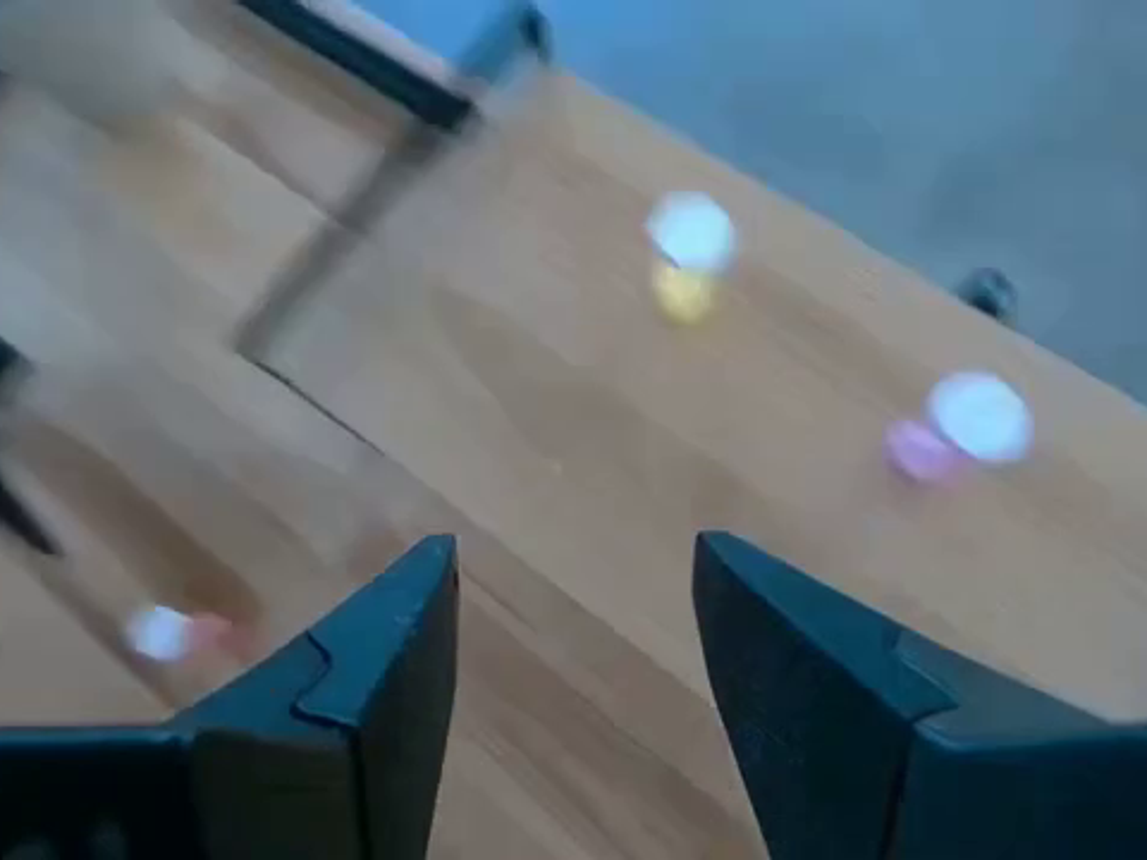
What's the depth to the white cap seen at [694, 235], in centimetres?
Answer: 28.0 centimetres
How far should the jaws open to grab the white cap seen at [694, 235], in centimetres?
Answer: 3.2 centimetres
